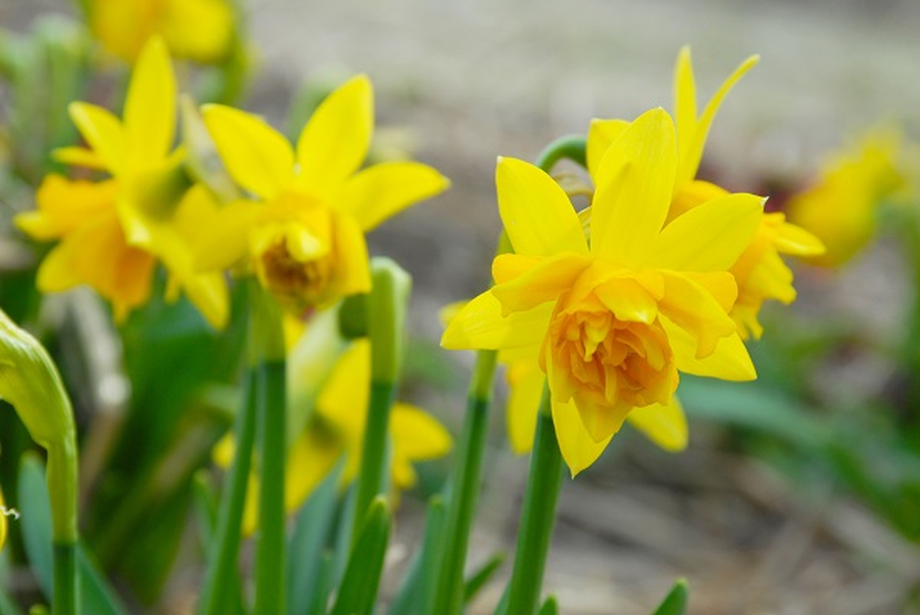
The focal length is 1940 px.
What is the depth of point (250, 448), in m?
0.416
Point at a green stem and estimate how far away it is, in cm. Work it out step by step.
Pixel: (373, 451)
Edges: (356, 539), (385, 382)
Size in pixels = sqrt((385 - 356)^2 + (539 - 382)^2) = 160 px
Real size ≈ 3.5 cm
Distance from the camera = focal length * real size / size in pixels = 1940 * 3.5 / 160 = 42.4 cm
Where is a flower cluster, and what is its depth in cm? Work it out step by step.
Pixel: (629, 279)
Edges: (519, 448), (755, 59)
Size in pixels = sqrt((755 - 519)^2 + (448 - 59)^2) = 455 px
Real size ≈ 8.0 cm
Distance from the camera = focal length * real size / size in pixels = 1940 * 8.0 / 455 = 34.1 cm
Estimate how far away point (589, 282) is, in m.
0.334
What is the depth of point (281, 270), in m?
0.383
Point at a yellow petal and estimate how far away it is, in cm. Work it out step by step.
Pixel: (634, 189)
Edges: (614, 261), (657, 109)
Size in pixels = sqrt((657 - 614)^2 + (261 - 109)^2) = 158 px
Real size ≈ 2.8 cm
Distance from the camera = focal length * real size / size in pixels = 1940 * 2.8 / 158 = 34.4 cm
